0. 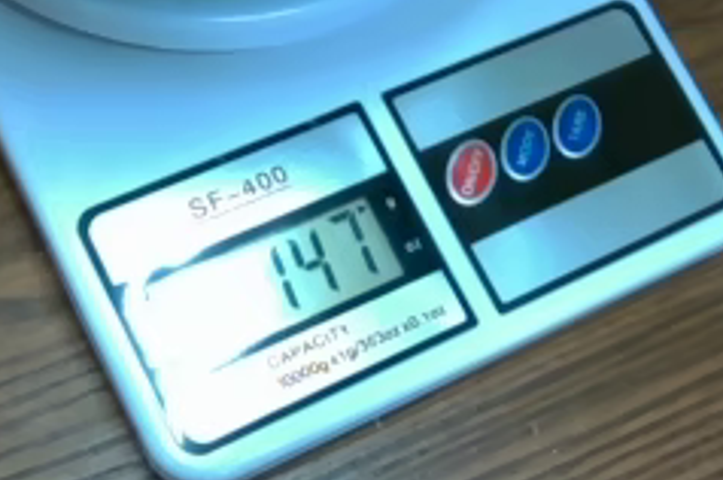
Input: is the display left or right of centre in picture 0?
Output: left
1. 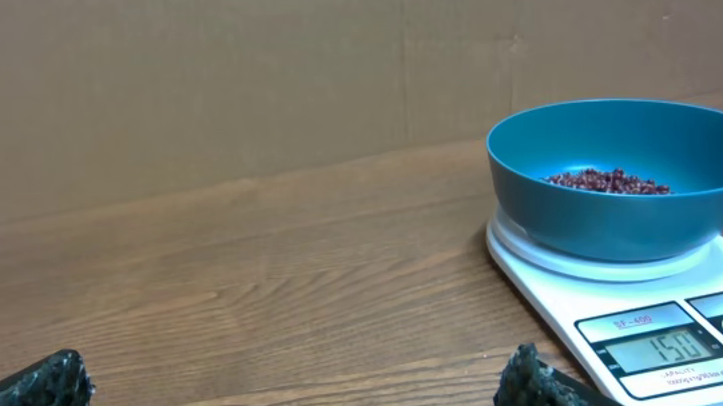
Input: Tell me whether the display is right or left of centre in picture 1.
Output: right
